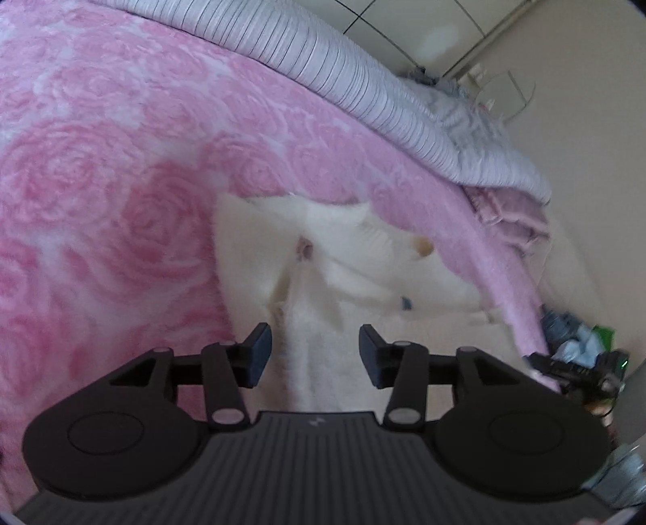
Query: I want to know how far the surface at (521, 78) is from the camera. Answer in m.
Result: From the lens, the surface at (521, 78) is about 1.347 m away.
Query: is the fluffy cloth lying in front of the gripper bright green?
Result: no, it's white or cream
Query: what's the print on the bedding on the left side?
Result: large pink roses
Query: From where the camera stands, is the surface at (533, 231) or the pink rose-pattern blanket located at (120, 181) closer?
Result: Between the pink rose-pattern blanket located at (120, 181) and the surface at (533, 231), the nearer to the camera turns out to be the pink rose-pattern blanket located at (120, 181).
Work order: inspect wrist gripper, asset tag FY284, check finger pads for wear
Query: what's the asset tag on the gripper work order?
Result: FY284
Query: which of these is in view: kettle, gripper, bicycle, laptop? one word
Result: gripper
